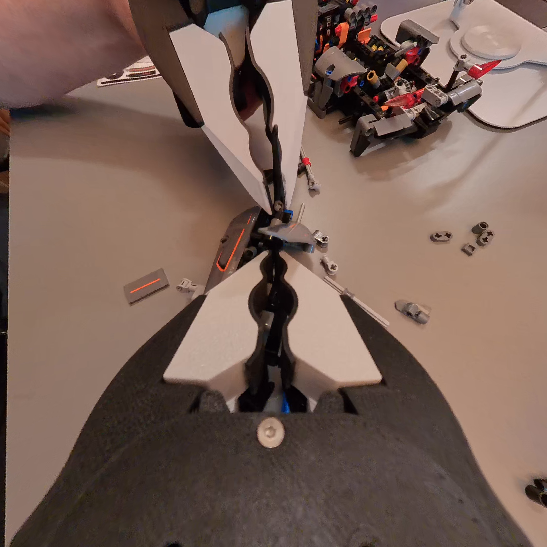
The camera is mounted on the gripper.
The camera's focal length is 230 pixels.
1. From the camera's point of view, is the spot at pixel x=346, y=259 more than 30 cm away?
No.
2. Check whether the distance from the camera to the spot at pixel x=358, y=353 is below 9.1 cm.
Yes.
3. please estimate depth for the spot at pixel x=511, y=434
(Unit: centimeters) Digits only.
13.9
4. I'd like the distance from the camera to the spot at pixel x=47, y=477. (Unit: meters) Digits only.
0.139
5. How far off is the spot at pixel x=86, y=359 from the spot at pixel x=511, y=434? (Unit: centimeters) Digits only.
28.1
